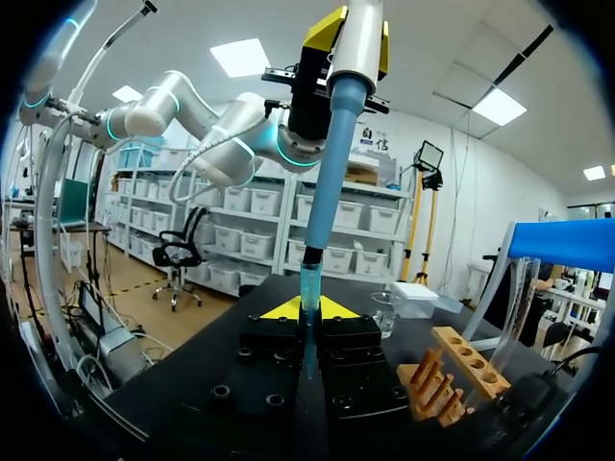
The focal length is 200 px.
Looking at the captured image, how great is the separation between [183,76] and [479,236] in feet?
10.81

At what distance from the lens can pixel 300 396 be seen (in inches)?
7.07

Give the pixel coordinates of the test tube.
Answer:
[309,289]

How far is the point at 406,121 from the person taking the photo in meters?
2.28

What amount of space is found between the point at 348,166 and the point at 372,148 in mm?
535

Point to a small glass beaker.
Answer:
[384, 311]

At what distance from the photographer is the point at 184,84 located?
0.36 m

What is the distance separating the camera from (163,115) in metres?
0.34

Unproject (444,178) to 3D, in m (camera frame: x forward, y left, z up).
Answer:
(2.199, -1.741, 0.604)

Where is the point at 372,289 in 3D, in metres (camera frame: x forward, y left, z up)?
(0.683, -0.219, -0.236)

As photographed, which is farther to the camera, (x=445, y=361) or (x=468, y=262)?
(x=468, y=262)

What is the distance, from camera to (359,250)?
1.79 meters

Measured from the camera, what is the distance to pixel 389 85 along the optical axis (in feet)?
5.98

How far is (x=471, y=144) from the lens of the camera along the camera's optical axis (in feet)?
7.10

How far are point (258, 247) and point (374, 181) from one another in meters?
1.34

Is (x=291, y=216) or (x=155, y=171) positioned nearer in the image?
(x=291, y=216)

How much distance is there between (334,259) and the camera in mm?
1789

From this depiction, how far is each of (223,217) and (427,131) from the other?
294.6 centimetres

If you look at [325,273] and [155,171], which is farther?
[155,171]
